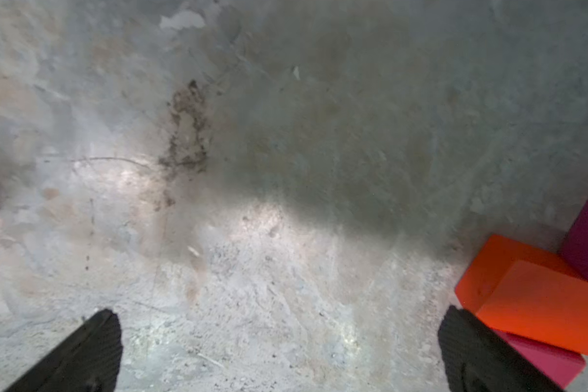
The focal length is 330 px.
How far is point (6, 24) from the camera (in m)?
0.088
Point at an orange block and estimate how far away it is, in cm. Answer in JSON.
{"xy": [520, 286], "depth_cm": 10.4}
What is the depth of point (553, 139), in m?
0.102
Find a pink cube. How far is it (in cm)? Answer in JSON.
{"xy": [562, 364], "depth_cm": 11.5}
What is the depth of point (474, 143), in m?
0.102
